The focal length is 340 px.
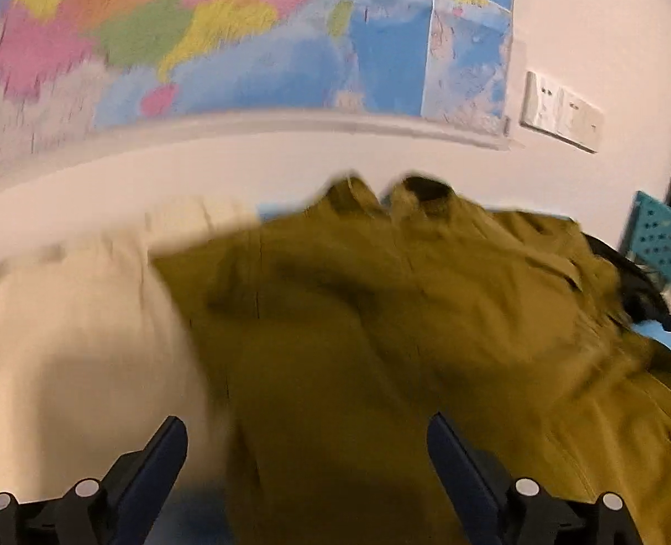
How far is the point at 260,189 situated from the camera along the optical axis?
33.4 centimetres

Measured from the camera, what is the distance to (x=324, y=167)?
34.5 centimetres

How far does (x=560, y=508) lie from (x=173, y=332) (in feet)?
0.575

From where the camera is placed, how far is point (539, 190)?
18.52 inches

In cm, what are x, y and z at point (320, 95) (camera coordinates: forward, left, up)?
(29.9, 1.1, 17.3)

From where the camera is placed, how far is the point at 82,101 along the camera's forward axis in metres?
0.207

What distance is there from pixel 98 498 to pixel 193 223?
243 millimetres

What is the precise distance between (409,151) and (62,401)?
387 mm

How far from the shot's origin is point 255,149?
1.009 feet

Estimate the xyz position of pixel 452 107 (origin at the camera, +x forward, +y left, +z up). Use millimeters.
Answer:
(350, -139, 197)

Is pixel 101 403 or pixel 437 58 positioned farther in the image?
pixel 437 58

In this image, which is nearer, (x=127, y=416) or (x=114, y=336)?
(x=127, y=416)

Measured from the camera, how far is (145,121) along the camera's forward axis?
0.248 m

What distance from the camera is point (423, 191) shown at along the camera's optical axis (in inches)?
13.83

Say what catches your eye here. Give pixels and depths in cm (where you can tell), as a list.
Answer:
- teal perforated plastic basket (663, 237)
- olive-green cotton jacket (414, 366)
- cream-coloured cloth (27, 366): 12.1 cm

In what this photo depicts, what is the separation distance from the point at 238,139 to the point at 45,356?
24.6 cm

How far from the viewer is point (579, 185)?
1.636 ft

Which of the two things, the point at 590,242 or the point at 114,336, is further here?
the point at 590,242
